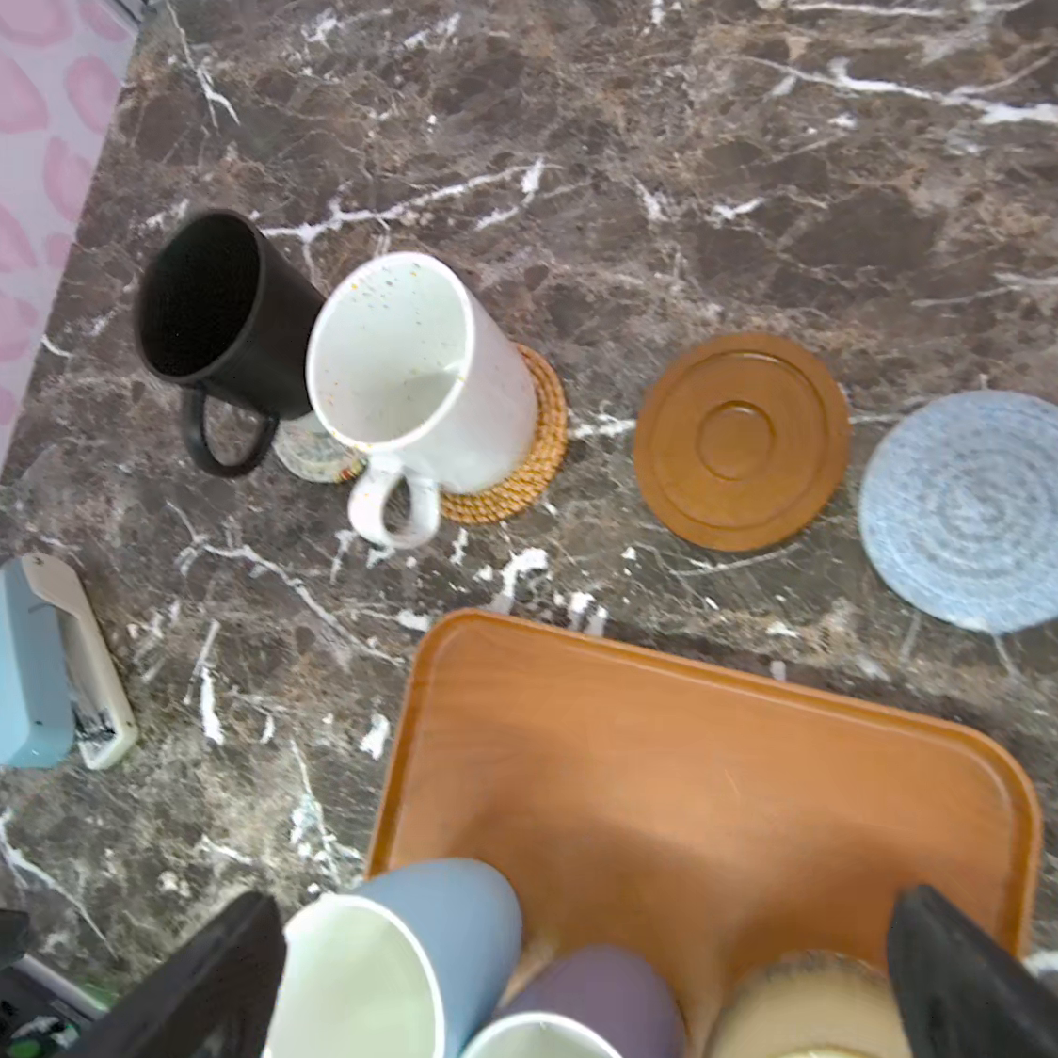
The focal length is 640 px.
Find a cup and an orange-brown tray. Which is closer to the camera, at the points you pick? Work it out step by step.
Cup: pixel (419, 376), depth ~ 37.1 cm
Orange-brown tray: pixel (708, 815), depth ~ 31.1 cm
Comparison: 31.1 < 37.1
Closer to the camera: orange-brown tray
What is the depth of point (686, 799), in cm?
31.5
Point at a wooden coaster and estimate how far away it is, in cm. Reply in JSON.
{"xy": [513, 494], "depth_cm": 36.9}
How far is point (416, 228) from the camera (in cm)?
42.8
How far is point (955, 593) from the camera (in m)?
0.289
